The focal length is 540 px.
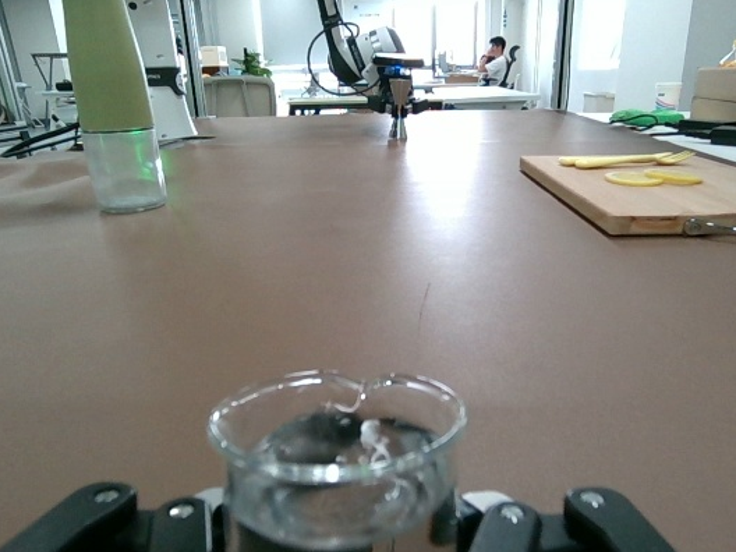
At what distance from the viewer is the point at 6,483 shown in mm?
195

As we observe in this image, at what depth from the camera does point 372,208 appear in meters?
0.554

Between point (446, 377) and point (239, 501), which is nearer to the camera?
point (239, 501)

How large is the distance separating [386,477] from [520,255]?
12.67 inches

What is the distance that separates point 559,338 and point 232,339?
172 mm

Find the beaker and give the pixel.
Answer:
(336, 466)

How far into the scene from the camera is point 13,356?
0.283m

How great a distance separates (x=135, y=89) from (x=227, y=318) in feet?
1.166

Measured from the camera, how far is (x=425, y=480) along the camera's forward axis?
10.7 cm

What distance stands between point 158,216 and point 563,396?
1.486ft

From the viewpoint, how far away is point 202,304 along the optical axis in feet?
1.100

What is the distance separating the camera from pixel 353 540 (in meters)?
0.098

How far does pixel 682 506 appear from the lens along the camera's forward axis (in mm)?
166

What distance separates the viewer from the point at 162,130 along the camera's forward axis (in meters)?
1.103

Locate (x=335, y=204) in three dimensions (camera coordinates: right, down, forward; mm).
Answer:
(-34, -76, 573)

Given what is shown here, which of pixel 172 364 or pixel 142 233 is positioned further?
pixel 142 233

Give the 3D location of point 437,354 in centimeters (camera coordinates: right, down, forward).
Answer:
(3.4, 3.9, 26.6)

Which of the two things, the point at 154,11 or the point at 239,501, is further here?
the point at 154,11
